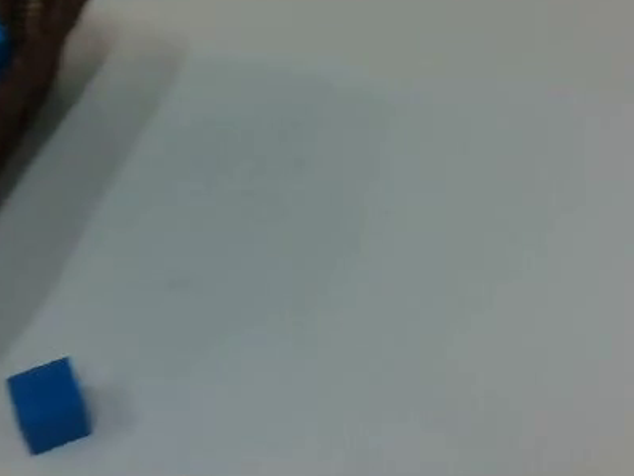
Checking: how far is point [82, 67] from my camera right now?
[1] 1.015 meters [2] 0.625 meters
[2] 0.625 meters
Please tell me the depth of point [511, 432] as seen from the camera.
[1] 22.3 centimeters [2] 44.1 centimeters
[2] 44.1 centimeters
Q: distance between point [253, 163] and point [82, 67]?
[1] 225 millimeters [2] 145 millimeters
[2] 145 millimeters
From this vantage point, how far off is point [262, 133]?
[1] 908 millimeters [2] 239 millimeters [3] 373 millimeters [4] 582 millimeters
[4] 582 millimeters
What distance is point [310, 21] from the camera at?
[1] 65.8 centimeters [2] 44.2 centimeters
[1] 65.8 centimeters
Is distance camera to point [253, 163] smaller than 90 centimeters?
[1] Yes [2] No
[1] Yes
